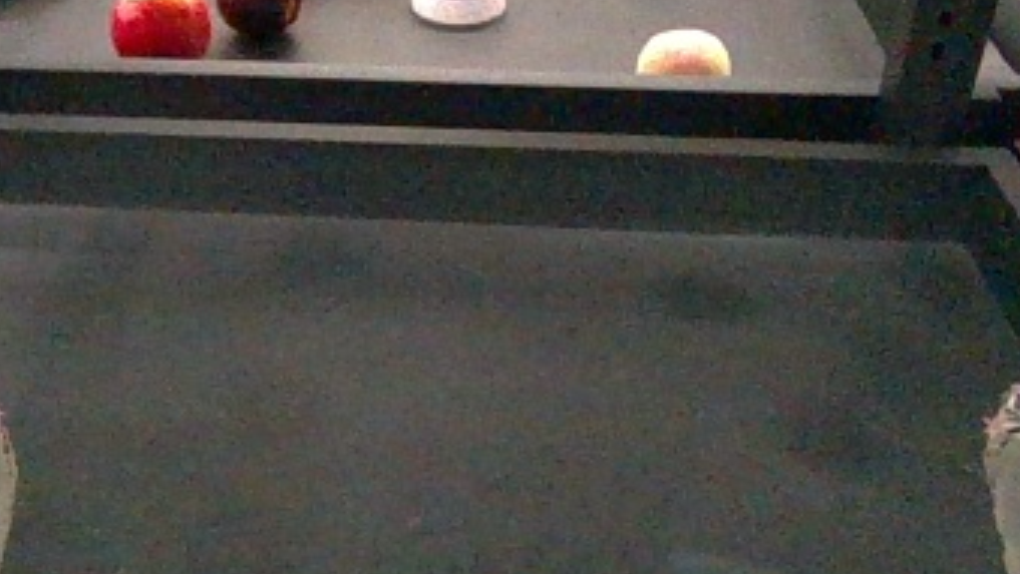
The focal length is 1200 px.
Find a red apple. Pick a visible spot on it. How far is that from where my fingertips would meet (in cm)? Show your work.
Where the fingertips would meet: at (468, 415), depth ~ 10.0 cm
Red apple: at (163, 19), depth ~ 110.4 cm
Ahead = object depth - fingertip depth = 110.4 - 10.0 = 100.4 cm
Right of the fingertips ~ -20.1 cm
Down from the fingertips ~ -13.9 cm
Distance = sqrt(ahead**2 + right**2 + down**2) = sqrt(100.4**2 + (-20.1)**2 + (-13.9)**2) = 103.3 cm
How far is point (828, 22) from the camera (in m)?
1.18
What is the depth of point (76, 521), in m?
0.67
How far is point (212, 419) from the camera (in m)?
0.73
